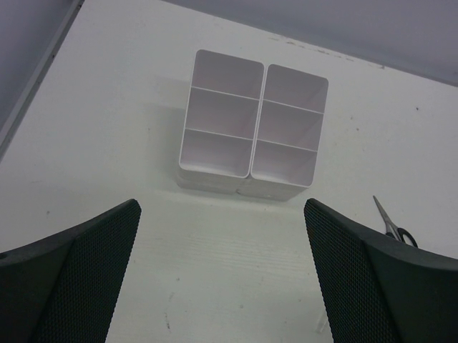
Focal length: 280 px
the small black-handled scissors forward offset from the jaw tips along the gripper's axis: 0.158m
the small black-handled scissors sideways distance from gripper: right 0.289m
